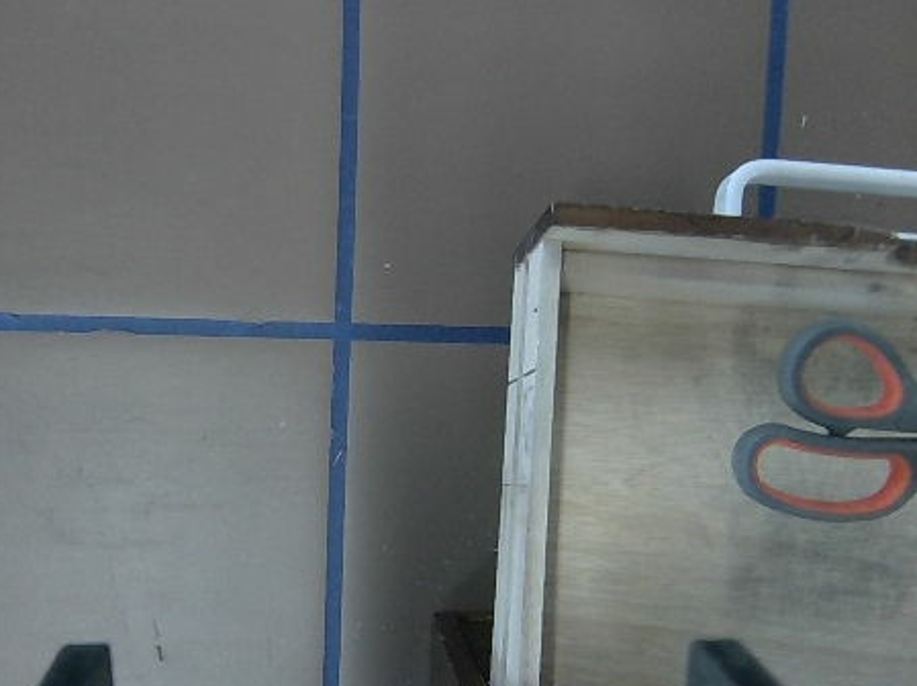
Operator: left or right of the gripper, the scissors?
A) right
B) left
Robot: A
Operator: remaining gripper advance to the scissors?
A) 97 centimeters
B) 53 centimeters
C) 29 centimeters
Robot: C
